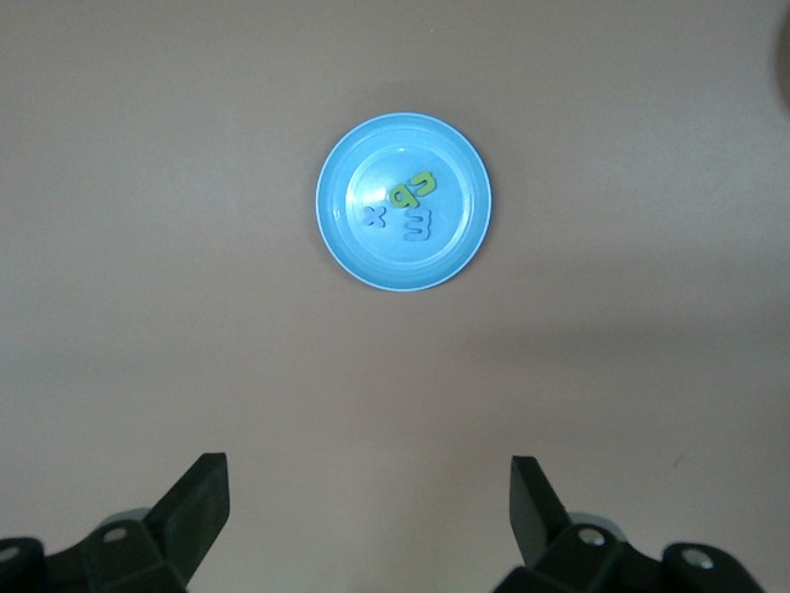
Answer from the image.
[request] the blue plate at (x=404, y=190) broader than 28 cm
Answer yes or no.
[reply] No
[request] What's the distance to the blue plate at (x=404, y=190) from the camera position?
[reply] Around 55.2 cm.
